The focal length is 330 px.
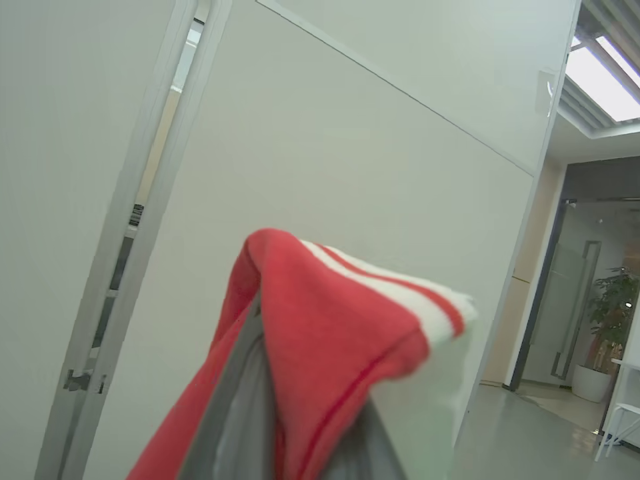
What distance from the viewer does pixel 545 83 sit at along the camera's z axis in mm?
1059

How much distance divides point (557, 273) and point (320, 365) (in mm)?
4669

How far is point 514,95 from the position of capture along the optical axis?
3.248 ft

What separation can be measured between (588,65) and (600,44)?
0.797ft

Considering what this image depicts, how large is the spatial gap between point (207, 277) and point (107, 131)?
1.018 ft

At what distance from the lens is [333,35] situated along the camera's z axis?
0.691 m

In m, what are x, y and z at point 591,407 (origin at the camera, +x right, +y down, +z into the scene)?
(2.926, 1.817, 3.777)

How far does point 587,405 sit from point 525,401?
2.922ft

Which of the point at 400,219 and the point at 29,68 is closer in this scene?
the point at 29,68

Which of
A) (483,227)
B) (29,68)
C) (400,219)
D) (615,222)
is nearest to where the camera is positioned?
(29,68)

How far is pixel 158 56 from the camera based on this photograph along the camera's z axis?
0.532m

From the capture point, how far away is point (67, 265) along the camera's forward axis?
1.626 feet

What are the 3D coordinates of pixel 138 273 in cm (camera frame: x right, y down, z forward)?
(-32.7, 6.1, 55.3)

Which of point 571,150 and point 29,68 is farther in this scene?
point 571,150

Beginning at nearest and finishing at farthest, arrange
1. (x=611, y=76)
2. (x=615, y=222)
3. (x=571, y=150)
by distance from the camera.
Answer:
1. (x=611, y=76)
2. (x=571, y=150)
3. (x=615, y=222)

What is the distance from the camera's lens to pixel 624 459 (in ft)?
8.961

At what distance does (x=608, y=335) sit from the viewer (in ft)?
12.888

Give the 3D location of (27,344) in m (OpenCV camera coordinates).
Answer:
(-0.482, 0.173, 0.474)

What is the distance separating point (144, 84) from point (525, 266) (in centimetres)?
412.0

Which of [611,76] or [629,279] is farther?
[629,279]

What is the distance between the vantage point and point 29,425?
1.585 feet

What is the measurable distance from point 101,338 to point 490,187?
102.1 cm

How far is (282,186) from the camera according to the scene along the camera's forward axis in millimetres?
670
